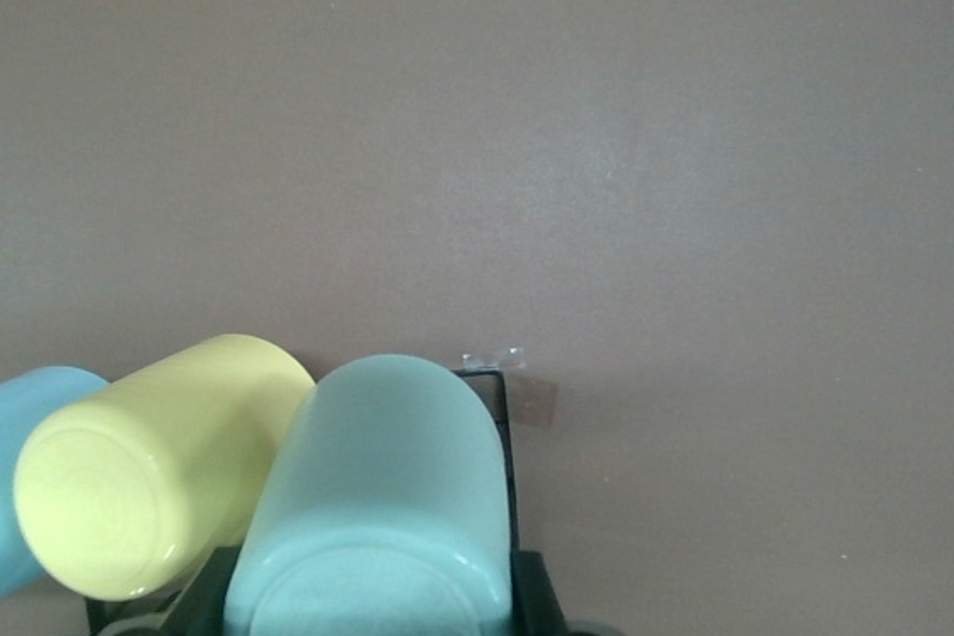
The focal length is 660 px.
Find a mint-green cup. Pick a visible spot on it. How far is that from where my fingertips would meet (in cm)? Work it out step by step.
Where the fingertips would meet: pixel (381, 582), depth ~ 16.4 cm
Mint-green cup: pixel (372, 585), depth ~ 11.8 cm
Ahead = object depth - fingertip depth = 11.8 - 16.4 = -4.6 cm
Right of the fingertips ~ 0.1 cm
Down from the fingertips ~ -1.6 cm
Total distance = sqrt(ahead**2 + right**2 + down**2) = sqrt((-4.6)**2 + 0.1**2 + (-1.6)**2) = 4.9 cm
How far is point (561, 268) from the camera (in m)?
0.323
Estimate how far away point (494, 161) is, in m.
0.322
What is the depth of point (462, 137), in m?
0.322
